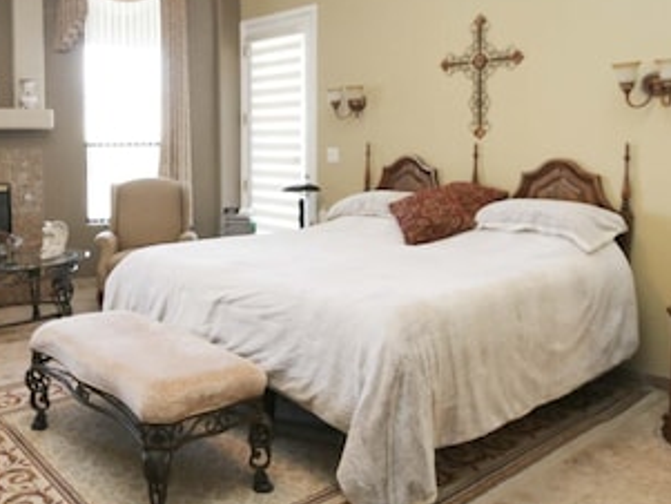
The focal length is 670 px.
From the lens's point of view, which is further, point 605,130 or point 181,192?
point 181,192

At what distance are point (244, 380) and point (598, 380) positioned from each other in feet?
7.66

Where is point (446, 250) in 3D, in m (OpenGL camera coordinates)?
(0.53, 0.02, -3.53)

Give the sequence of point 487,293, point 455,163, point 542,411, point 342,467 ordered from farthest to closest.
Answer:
point 455,163, point 542,411, point 487,293, point 342,467

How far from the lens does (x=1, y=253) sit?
171 inches

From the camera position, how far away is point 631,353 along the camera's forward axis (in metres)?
3.76

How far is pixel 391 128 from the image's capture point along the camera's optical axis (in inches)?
199

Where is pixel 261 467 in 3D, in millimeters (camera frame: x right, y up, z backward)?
(-295, -804, -2603)

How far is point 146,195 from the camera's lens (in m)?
5.15

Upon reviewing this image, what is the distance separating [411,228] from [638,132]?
129 cm

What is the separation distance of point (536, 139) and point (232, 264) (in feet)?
7.06

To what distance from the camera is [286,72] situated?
5.82m

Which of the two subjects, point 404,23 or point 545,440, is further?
point 404,23

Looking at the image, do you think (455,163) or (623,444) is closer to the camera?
(623,444)

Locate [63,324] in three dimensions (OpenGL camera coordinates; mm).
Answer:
(-1202, -321, -2839)

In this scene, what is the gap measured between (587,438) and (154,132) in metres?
4.35

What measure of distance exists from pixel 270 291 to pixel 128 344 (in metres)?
0.61

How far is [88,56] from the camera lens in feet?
18.3

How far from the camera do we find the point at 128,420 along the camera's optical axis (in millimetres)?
2348

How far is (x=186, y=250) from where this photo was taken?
137 inches

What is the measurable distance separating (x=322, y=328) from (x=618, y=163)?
2.28 metres

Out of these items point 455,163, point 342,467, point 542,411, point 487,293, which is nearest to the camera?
point 342,467

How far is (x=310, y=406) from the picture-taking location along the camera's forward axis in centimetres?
258
